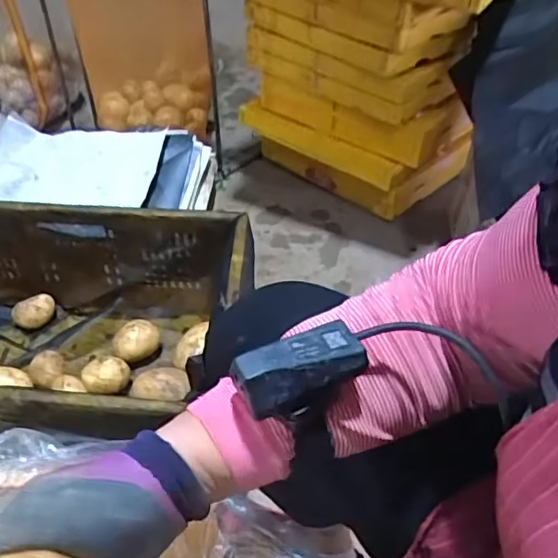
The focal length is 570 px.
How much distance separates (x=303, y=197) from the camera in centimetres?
139.2

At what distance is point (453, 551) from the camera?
0.390m

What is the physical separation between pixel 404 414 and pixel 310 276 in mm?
844

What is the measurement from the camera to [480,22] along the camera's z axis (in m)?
1.141

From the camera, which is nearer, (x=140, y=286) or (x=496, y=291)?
(x=496, y=291)

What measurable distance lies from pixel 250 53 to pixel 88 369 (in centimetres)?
79.5

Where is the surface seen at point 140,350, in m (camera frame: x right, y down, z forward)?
(-0.239, 0.125, 0.945)

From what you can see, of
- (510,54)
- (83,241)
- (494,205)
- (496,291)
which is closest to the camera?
(496,291)

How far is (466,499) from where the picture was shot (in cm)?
39.3

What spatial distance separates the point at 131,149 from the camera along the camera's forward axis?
4.194ft

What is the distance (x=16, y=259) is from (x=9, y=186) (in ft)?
1.075

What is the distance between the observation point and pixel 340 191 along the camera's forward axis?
136.9 cm

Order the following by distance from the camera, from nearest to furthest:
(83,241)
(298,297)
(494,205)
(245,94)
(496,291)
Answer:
1. (496,291)
2. (298,297)
3. (494,205)
4. (83,241)
5. (245,94)

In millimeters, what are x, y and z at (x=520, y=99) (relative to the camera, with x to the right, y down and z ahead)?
(369, -274, 971)

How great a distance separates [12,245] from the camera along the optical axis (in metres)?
0.968

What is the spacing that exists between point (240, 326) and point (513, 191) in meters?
0.580

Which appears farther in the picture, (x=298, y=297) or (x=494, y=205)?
(x=494, y=205)

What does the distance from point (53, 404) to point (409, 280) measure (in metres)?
0.462

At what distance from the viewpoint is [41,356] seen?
2.930 ft

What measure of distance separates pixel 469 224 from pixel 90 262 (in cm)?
81.1

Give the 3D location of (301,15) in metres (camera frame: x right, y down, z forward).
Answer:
(0.035, -0.490, 1.143)

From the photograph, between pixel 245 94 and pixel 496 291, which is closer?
pixel 496 291

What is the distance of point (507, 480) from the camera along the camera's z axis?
264 mm
